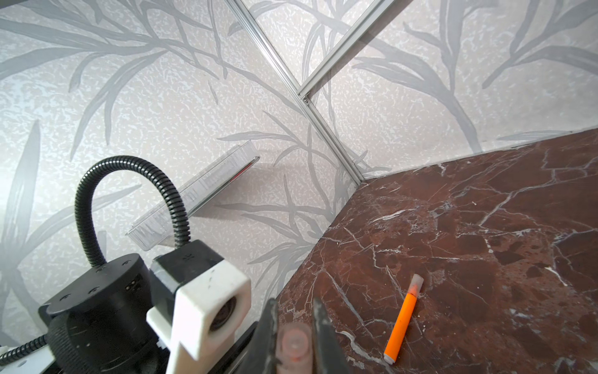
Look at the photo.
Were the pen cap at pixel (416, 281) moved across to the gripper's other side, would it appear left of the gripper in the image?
yes
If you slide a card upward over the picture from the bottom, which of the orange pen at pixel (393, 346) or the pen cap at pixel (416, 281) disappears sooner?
the orange pen
